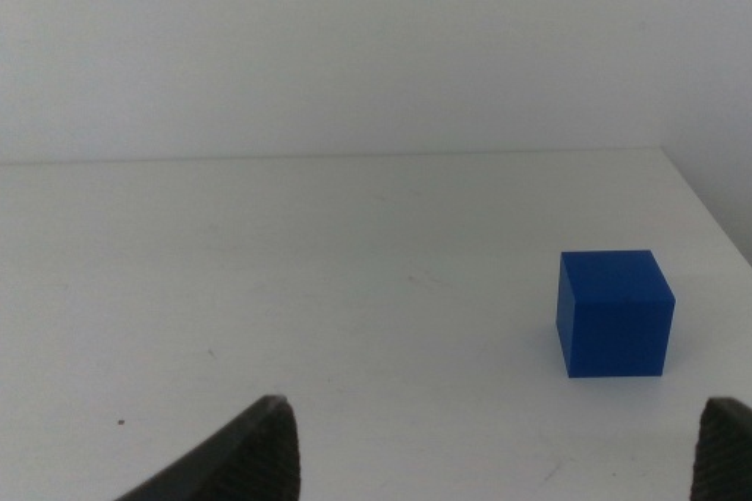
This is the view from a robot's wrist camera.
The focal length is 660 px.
Operator: What direction, left or right, puts the gripper in line with the blue cube?
Robot: right
Operator: Tell me how much farther the gripper must advance to line up with the blue cube. I need it in m.
Robot: 0.211 m
